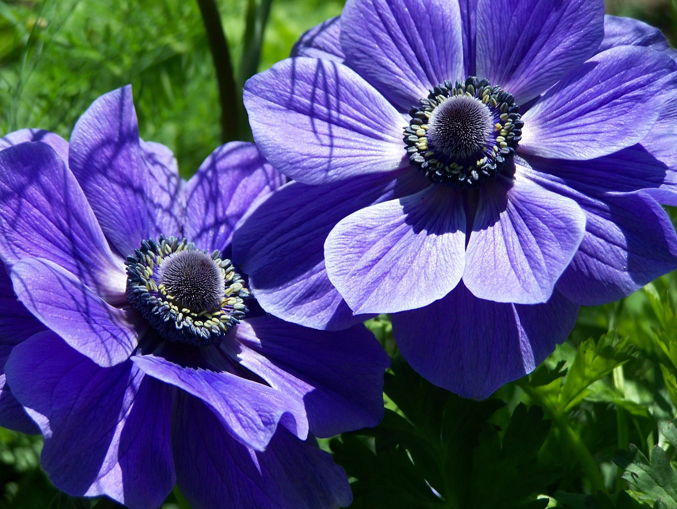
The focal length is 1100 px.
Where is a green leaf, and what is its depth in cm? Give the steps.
Location: (592, 367)
Edge pixels: (558, 406), (619, 337)
Size in the image = √((619 − 558)² + (406 − 337)²) = 92 px
Real size ≈ 1.9 cm
Depth = focal length × real size / size in the image = 1100 × 1.9 / 92 = 22.7 cm
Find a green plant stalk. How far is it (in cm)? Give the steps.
Location: (621, 423)
Edge pixels: (621, 364), (622, 489)
Size in the image = √((622 − 621)² + (489 − 364)²) = 125 px
Real size ≈ 2.7 cm
Depth = focal length × real size / size in the image = 1100 × 2.7 / 125 = 23.8 cm
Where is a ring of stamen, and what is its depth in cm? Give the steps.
Location: (185, 291)
Edge pixels: (128, 257), (239, 321)
Size in the image = √((239 − 128)² + (321 − 257)²) = 128 px
Real size ≈ 2.6 cm
Depth = focal length × real size / size in the image = 1100 × 2.6 / 128 = 22.3 cm
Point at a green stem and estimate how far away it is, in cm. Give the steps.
Location: (581, 453)
Edge pixels: (556, 414), (604, 492)
Size in the image = √((604 − 556)² + (492 − 414)²) = 92 px
Real size ≈ 1.9 cm
Depth = focal length × real size / size in the image = 1100 × 1.9 / 92 = 22.7 cm
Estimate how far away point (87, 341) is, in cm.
19.2
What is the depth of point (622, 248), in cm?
20.2
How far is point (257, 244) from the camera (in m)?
0.223
